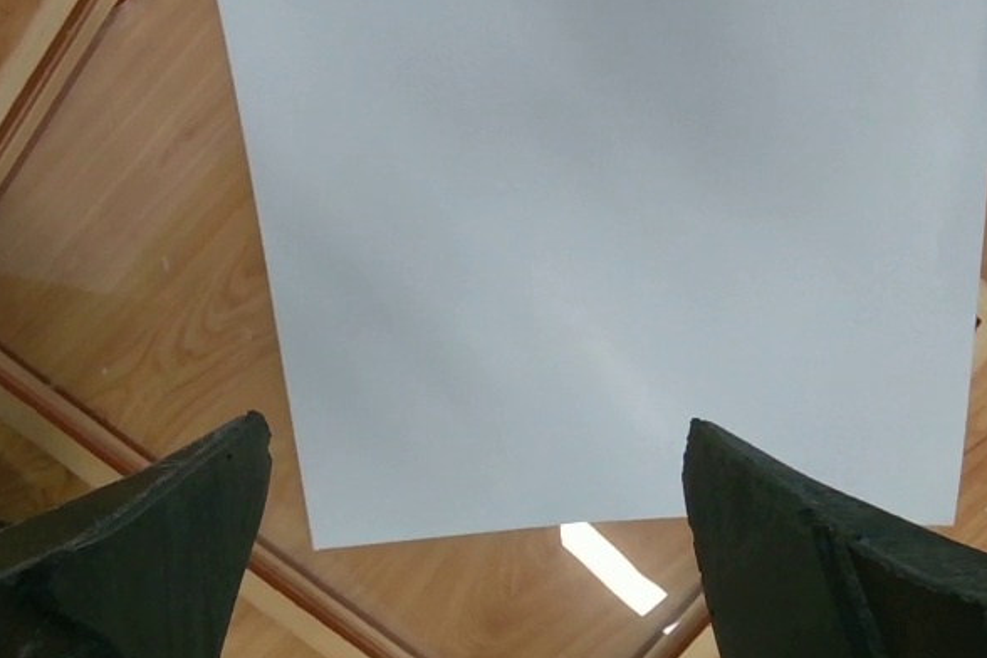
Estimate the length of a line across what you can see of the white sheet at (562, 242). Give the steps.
Actual size ≈ 33.2 cm
Edges: (264, 242), (981, 242)
Size in pixels = 981 − 264 = 717 px
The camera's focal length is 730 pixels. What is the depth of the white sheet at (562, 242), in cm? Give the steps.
Depth = focal length × actual size ÷ size in pixels = 730 × 33.2 ÷ 717 = 33.8 cm
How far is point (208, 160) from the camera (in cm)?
34.6
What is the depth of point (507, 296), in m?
0.350
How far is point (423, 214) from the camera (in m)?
0.346
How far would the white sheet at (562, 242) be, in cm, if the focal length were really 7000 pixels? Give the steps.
Depth = focal length × actual size ÷ size in pixels = 7000 × 33.2 ÷ 717 = 324.1 cm
